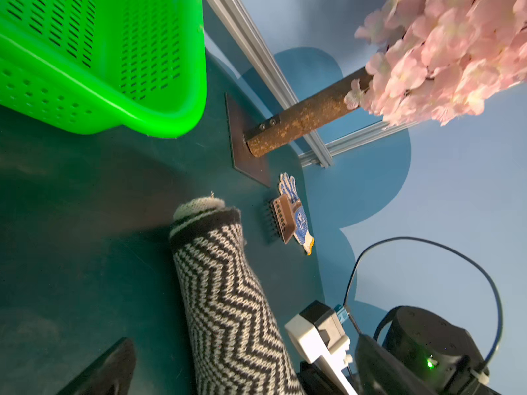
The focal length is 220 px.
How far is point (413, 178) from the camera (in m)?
0.628
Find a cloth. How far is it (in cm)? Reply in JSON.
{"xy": [242, 362], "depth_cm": 17.1}
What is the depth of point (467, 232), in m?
0.556
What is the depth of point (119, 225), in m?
0.191
